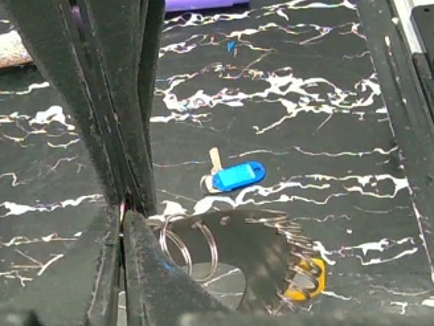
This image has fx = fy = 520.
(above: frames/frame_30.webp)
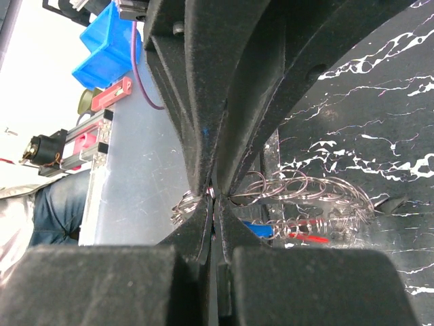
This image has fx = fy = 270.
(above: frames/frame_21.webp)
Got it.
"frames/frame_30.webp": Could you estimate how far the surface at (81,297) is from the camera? 8.2 centimetres
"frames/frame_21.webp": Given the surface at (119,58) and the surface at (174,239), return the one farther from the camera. The surface at (119,58)
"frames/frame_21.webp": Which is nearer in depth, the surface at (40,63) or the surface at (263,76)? The surface at (263,76)
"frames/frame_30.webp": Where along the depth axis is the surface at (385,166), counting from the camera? 48.1 centimetres
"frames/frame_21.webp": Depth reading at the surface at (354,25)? 7.5 centimetres
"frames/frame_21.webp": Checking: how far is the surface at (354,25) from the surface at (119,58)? 80.1 centimetres
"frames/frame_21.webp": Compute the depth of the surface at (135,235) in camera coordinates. 58.9 centimetres
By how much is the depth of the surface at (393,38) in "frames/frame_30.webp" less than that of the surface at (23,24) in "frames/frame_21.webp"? 155.7 centimetres
